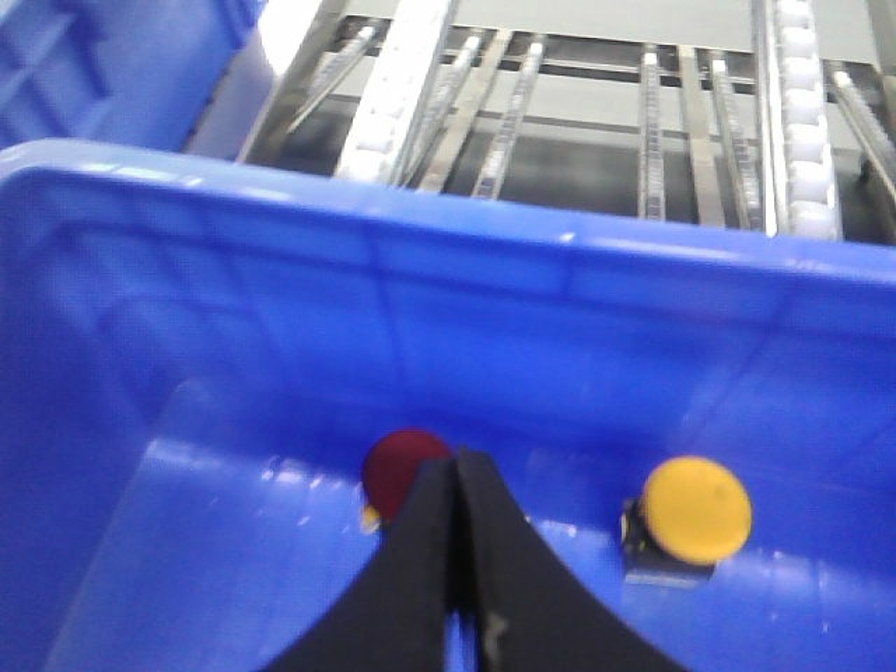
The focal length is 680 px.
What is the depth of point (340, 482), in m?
0.333
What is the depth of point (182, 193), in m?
0.232
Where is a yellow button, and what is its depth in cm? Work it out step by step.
Position in the image: (695, 503)
Edges: (652, 533), (740, 485)
Span in pixels = sqrt((740 - 652)^2 + (533 - 485)^2) = 100 px
Physical span ≈ 3.7 cm
Distance from the camera = focal length * physical span / span in pixels = 680 * 3.7 / 100 = 25.2 cm
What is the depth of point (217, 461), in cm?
34.1
